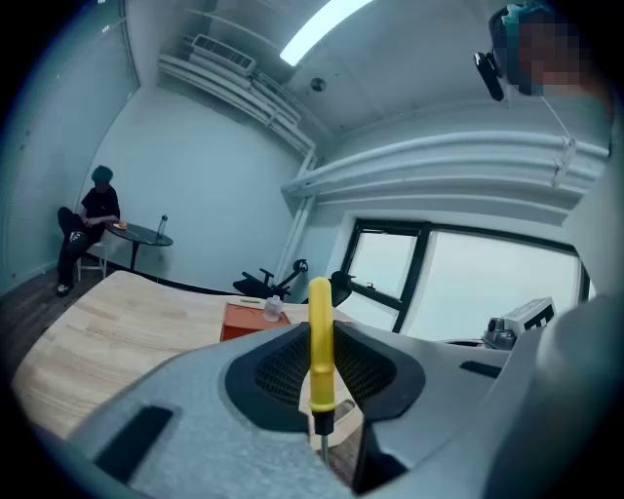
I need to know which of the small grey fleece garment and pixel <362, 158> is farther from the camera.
not found
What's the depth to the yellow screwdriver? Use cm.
10 centimetres
